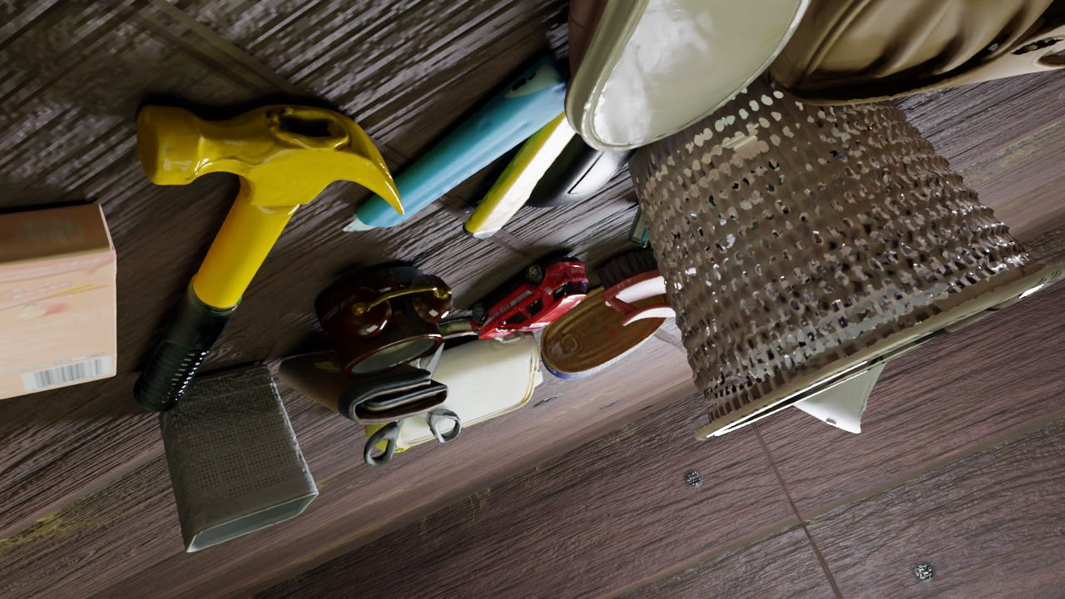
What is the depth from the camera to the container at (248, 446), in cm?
59.2
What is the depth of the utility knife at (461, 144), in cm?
40.8
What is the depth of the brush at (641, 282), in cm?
75.1
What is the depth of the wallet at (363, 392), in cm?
60.4
